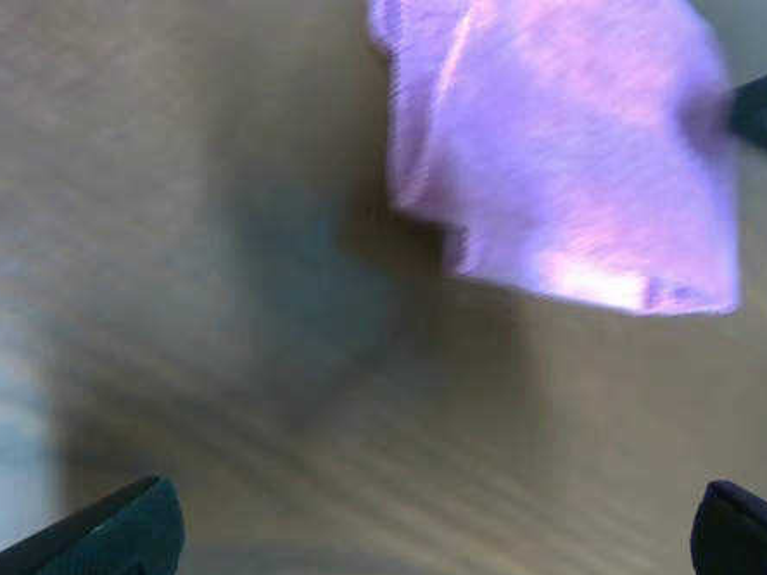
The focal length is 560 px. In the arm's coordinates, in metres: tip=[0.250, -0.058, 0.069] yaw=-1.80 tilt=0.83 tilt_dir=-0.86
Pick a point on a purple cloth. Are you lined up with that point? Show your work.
Purple cloth: pixel (560, 144)
Spot straight below the gripper: (276, 469)
Gap right in the image ≈ 0.091 m
Gap up in the image ≈ 0.116 m
Image right, in the arm's axes = (cos(yaw), sin(yaw)) = (cos(-1.80), sin(-1.80)) = (-0.227, -0.974)
Image up, in the arm's axes = (-sin(yaw), cos(yaw)) = (0.974, -0.227)
Move = gap right × image right + gap up × image up = 0.091 × (-0.227, -0.974) + 0.116 × (0.974, -0.227) = (0.092, -0.115) m
New position = tip + move = (0.250, -0.058) + (0.092, -0.115) = (0.342, -0.173) m
Distance to move = √(0.092² + (-0.115)²) = 0.147 m
Lined up (within 0.02 m)? 0.147 ≥ 0.02, so no
